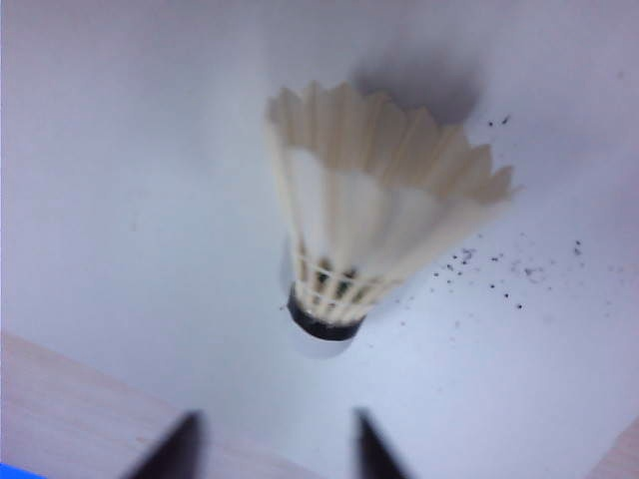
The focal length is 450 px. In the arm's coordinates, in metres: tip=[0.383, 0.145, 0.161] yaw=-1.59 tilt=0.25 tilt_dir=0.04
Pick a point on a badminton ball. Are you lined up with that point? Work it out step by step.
Badminton ball: pixel (360, 192)
Spot straight below the gripper: (301, 312)
Gap right in the picture ~ 0.016 m
Gap up in the picture ~ 0.042 m
Picture right, in the arm's axes = (cos(yaw), sin(yaw)) = (cos(-1.59), sin(-1.59)) = (-0.019, -1.000)
Picture up, in the arm's axes = (-sin(yaw), cos(yaw)) = (1.000, -0.019)
Move = gap right * picture right + gap up * picture up = 0.016 * (-0.019, -1.000) + 0.042 * (1.000, -0.019) = (0.042, -0.017) m
Target = tip + move = (0.383, 0.145) + (0.042, -0.017) = (0.425, 0.128) m
Distance to move = sqrt(0.042**2 + (-0.017)**2) = 0.045 m
Lined up (within 0.02 m)? 0.045 >= 0.02, so no
